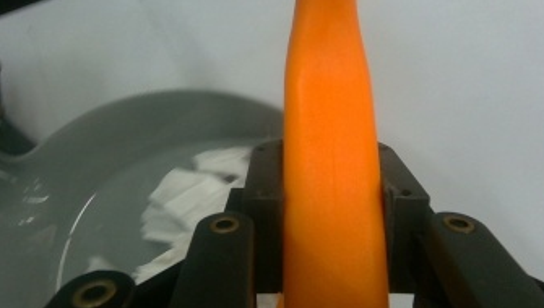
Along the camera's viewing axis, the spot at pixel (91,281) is 0.06 m out.
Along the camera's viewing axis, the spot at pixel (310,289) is 0.07 m out.
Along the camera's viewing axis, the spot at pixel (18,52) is 0.28 m out.
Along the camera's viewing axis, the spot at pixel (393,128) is 0.20 m out.
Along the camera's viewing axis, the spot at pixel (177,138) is 0.22 m out.
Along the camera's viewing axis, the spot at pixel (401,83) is 0.21 m out.
